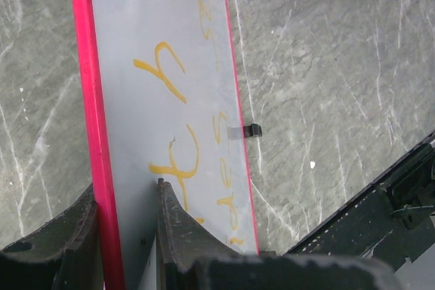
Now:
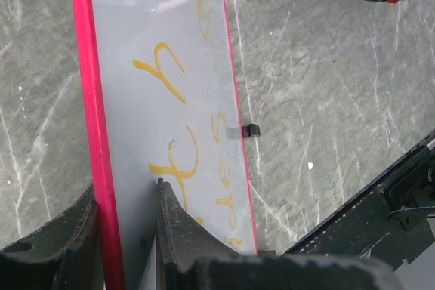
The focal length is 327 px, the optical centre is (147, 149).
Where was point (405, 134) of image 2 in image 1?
[407, 131]
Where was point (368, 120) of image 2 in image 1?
[371, 118]
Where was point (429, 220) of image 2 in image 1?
[432, 218]
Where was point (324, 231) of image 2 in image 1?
[326, 230]
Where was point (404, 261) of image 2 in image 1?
[407, 260]
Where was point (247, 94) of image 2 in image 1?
[248, 93]
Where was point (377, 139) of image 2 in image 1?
[379, 137]
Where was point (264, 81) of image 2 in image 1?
[266, 80]
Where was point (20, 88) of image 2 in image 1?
[22, 90]
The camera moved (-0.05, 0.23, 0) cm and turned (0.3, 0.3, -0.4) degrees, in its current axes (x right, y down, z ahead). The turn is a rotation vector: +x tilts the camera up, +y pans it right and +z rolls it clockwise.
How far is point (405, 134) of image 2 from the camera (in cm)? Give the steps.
Same point in image 1: (407, 131)
Lens distortion: too large to triangulate
Depth ~ 48.4 cm
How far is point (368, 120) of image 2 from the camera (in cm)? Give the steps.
Same point in image 1: (371, 118)
Lens distortion: small
With the camera's turn undone = (371, 118) rotated by (-0.3, -0.3, 0.4) degrees = (369, 121)
Parallax in x = 369 - 368 = 1 px, too small to triangulate
Depth ~ 46.5 cm
